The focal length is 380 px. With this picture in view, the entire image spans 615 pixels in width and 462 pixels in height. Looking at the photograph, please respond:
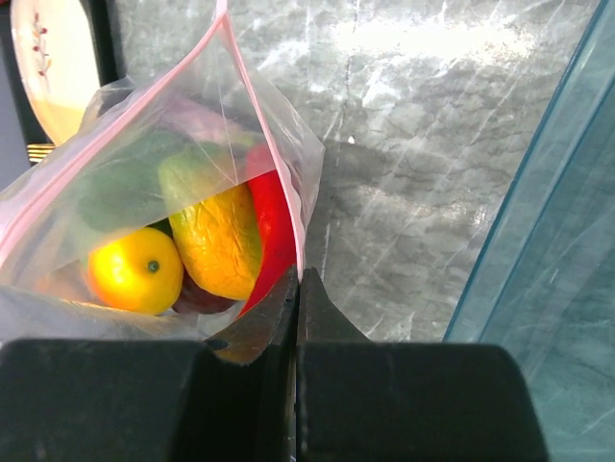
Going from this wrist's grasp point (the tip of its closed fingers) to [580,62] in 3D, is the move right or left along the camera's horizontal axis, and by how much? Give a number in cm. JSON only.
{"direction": "right", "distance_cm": 8.8}

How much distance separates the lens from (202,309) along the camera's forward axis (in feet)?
0.859

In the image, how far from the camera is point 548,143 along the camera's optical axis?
0.126 metres

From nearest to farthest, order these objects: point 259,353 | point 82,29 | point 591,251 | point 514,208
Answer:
point 259,353 < point 514,208 < point 591,251 < point 82,29

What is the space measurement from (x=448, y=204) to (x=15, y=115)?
1.994 feet

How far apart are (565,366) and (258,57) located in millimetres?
285

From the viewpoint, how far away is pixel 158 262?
0.764 ft

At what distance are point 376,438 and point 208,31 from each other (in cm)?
31.3

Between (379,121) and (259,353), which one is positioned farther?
(379,121)

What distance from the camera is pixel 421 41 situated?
0.211m

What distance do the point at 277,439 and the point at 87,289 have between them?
0.679 feet

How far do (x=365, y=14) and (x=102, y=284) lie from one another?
0.743 feet

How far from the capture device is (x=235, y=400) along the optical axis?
1.90 inches

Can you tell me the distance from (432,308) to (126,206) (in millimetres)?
207

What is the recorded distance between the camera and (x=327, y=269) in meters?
0.299

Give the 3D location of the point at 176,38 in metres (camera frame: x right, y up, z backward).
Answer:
(-0.120, 0.164, -0.324)

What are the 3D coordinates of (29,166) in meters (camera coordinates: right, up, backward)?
(-0.430, 0.093, -0.561)

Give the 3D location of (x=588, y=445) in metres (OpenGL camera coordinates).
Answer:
(0.161, -0.127, -0.220)

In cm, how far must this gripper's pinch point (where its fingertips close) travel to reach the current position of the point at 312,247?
15.2

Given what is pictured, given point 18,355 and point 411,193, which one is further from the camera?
point 411,193

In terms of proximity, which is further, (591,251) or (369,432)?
(591,251)

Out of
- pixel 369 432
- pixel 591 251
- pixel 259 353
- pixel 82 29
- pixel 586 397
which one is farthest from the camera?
pixel 82 29

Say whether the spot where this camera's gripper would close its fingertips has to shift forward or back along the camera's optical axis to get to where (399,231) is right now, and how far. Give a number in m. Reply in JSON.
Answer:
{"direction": "forward", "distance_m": 0.103}

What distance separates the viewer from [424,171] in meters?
0.231

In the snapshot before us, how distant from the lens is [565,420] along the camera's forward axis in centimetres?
22.3

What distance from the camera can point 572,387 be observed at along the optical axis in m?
0.216

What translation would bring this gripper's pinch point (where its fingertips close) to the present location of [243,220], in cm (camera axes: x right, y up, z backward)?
(-3.9, 2.4, -8.4)
